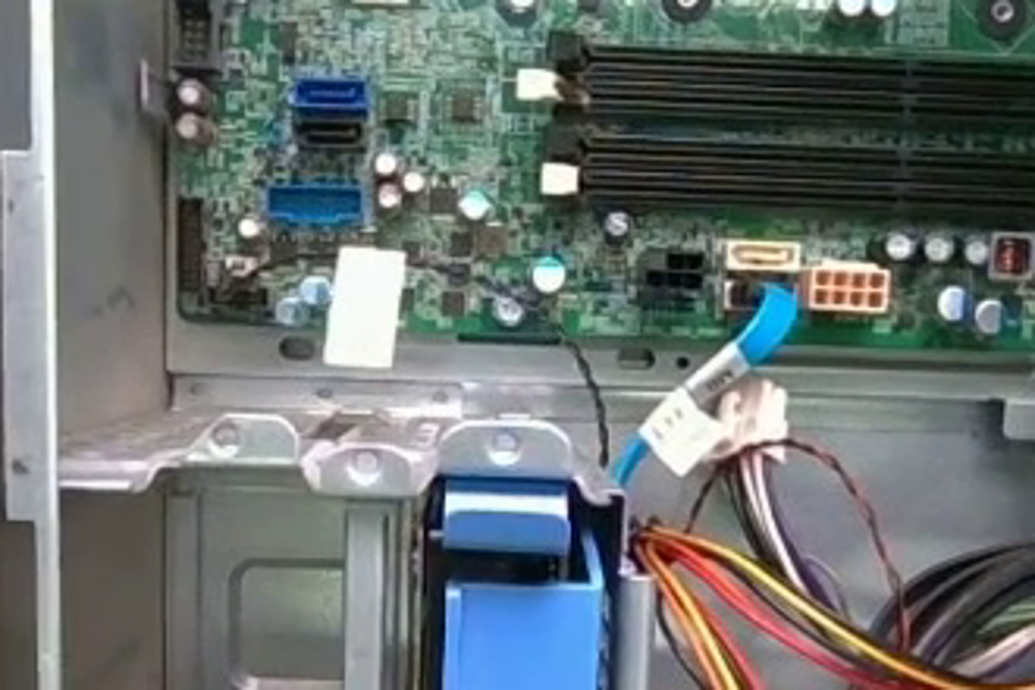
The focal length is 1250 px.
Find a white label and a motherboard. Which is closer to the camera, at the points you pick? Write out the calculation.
White label: pixel (365, 274), depth ≈ 24.1 cm
Motherboard: pixel (603, 17), depth ≈ 29.1 cm
Depths: 24.1 < 29.1
Closer: white label
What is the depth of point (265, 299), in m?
0.286
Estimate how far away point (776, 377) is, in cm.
31.3
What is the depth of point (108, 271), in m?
0.256
